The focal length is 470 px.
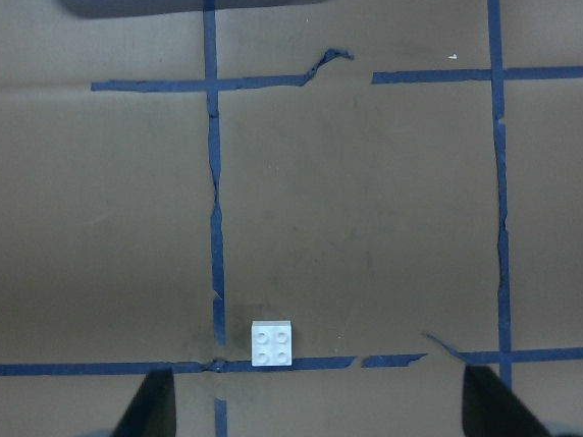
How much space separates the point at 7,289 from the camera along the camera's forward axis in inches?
15.60

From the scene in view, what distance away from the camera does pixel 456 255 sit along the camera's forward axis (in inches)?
15.66

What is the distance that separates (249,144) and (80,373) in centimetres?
24.0

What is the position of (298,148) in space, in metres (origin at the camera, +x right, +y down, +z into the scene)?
(0.005, -0.059, 0.395)

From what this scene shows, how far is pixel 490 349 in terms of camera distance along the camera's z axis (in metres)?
0.399

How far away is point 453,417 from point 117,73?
1.317 feet

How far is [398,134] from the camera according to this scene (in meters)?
0.395

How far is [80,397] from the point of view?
39.8 cm

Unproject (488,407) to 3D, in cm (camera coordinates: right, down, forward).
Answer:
(5.3, 5.1, 12.9)

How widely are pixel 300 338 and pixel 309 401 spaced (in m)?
0.053

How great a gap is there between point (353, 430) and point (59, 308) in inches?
10.49

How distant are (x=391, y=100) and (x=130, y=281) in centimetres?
26.6

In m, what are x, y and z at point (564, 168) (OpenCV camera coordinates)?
(0.226, -0.042, 0.397)

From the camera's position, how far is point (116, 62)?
1.290ft

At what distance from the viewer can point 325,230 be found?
39.7cm

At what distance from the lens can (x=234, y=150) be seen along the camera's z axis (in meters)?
0.395

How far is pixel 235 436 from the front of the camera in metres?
0.399

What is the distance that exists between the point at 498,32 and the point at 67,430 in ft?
1.615
